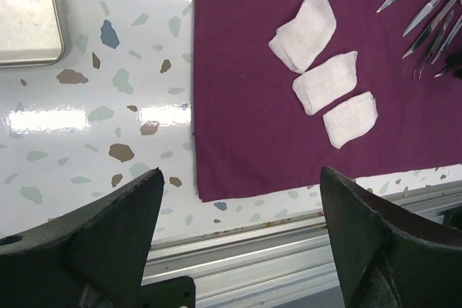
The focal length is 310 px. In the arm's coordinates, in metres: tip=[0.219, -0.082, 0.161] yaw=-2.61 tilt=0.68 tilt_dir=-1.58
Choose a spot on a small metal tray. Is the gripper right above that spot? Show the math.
Small metal tray: at (32, 37)
Going straight down, the gripper lands at: (184, 106)
Offset right in the image ≈ -0.107 m
Offset up in the image ≈ 0.061 m
Image right, in the arm's axes = (cos(yaw), sin(yaw)) = (cos(-2.61), sin(-2.61)) = (-0.862, -0.507)
Image up, in the arm's axes = (-sin(yaw), cos(yaw)) = (0.507, -0.862)
Move = offset right × image right + offset up × image up = -0.107 × (-0.862, -0.507) + 0.061 × (0.507, -0.862) = (0.123, 0.002) m
New position = tip + move = (0.219, -0.082) + (0.123, 0.002) = (0.342, -0.080) m
Length of the move = √(0.123² + 0.002²) = 0.123 m
Lined up (within 0.02 m)? 0.123 ≥ 0.02, so no
